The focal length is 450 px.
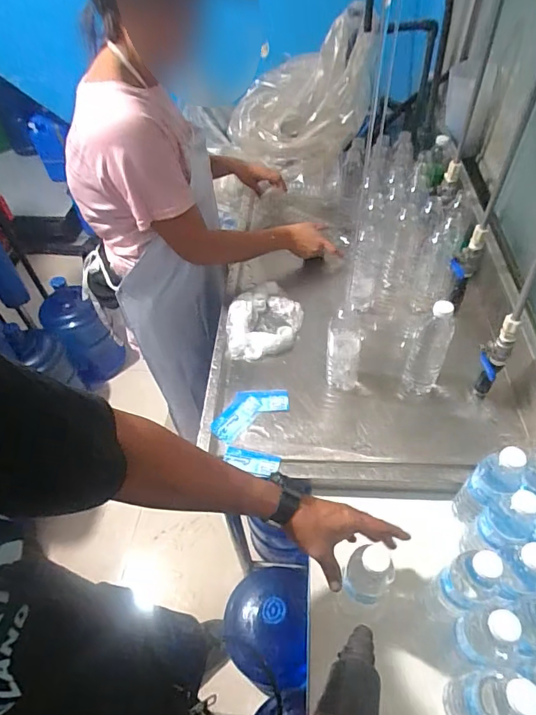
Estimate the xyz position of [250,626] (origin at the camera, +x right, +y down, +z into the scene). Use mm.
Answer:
(-43, 677, 1113)

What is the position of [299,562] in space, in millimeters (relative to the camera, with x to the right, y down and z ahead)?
(100, 636, 1371)

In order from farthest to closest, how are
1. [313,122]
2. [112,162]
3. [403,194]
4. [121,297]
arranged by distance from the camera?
[313,122] > [121,297] > [403,194] > [112,162]

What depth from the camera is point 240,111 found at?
1.596 meters

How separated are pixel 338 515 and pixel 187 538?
1183 millimetres

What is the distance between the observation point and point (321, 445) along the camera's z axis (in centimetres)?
81.8

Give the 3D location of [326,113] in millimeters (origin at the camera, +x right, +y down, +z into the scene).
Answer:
(165, -683, 1254)

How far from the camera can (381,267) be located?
110.5 centimetres

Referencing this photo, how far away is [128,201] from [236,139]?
2.378 ft

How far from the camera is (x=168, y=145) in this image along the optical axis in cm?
88.2

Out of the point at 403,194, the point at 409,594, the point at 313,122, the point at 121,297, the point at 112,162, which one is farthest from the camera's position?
the point at 313,122

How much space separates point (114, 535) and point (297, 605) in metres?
0.910

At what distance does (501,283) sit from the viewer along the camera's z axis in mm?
979

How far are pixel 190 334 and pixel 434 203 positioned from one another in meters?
0.671

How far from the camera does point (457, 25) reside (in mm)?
1467

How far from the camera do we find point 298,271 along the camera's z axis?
3.848 ft

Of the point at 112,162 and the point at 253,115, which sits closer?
the point at 112,162

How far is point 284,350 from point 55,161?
221.3cm

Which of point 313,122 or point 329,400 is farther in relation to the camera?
point 313,122

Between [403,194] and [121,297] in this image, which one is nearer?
[403,194]

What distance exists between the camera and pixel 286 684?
1041mm

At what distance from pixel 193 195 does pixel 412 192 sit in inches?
19.66

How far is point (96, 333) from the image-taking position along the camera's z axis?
1921mm
